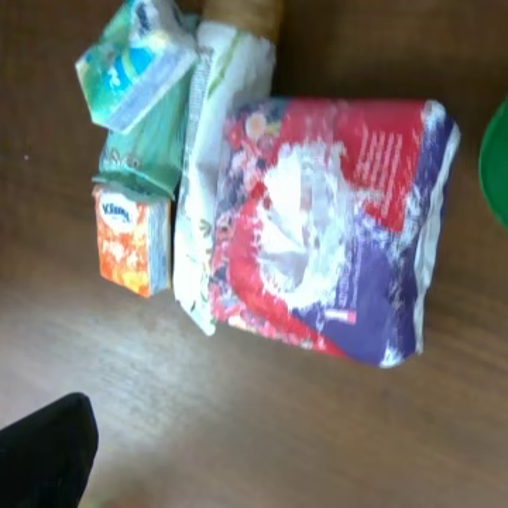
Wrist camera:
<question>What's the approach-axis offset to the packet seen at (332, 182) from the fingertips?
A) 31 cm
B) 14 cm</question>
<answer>B)</answer>
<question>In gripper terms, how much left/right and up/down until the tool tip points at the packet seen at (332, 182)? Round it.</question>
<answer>Right: 0 cm / up: 1 cm.</answer>
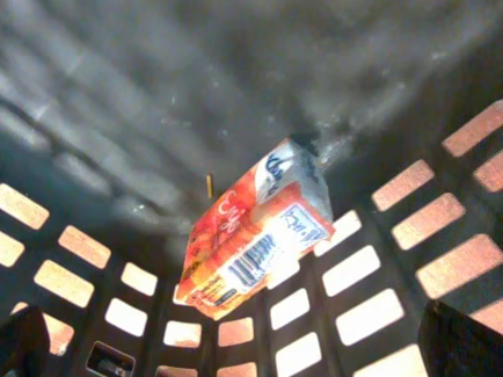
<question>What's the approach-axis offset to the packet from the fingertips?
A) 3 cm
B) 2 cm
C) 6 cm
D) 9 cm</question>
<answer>C)</answer>
